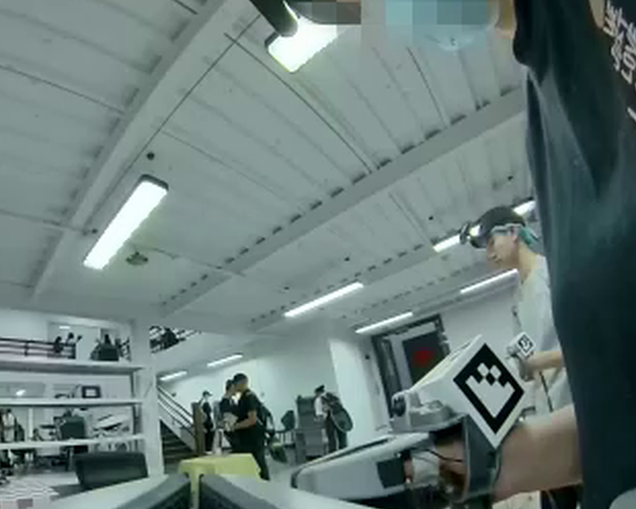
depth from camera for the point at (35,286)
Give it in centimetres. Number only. 235.8
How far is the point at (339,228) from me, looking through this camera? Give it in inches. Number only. 142.3
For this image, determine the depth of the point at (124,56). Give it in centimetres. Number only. 135.1
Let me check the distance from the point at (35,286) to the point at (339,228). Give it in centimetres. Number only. 339.9
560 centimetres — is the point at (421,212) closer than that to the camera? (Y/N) Y
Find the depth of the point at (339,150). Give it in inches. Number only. 101.3
